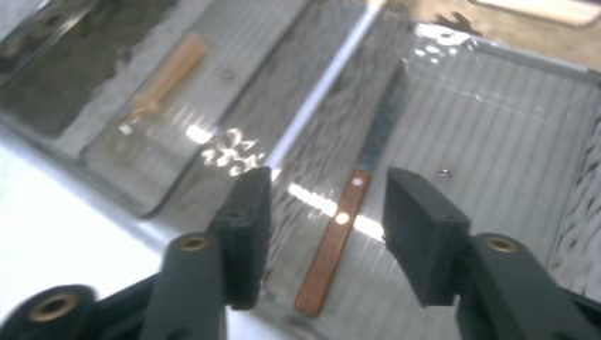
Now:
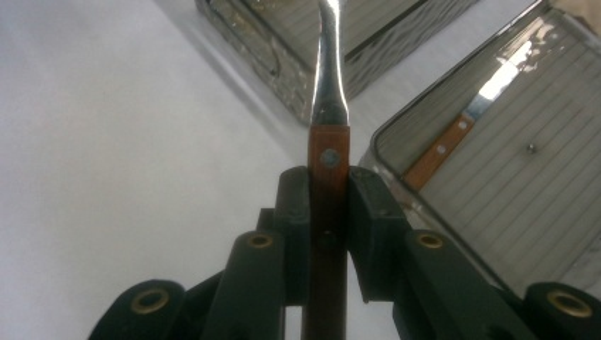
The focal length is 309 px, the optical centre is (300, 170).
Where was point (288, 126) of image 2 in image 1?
hidden
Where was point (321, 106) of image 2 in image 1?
moved
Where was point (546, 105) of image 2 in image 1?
[444, 119]
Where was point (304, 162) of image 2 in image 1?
hidden
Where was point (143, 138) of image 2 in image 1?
hidden
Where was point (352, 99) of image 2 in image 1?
hidden
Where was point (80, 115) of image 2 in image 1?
out of view
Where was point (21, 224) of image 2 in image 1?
out of view
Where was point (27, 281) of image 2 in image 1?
out of view
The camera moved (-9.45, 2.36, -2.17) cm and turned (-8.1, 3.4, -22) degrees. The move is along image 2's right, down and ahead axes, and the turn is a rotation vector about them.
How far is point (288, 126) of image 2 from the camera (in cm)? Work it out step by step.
Match in image 1: hidden, so can't triangulate
Depth ~ 23.5 cm
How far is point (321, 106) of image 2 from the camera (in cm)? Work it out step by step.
Match in image 1: it moved, so can't triangulate
Depth ~ 8.5 cm
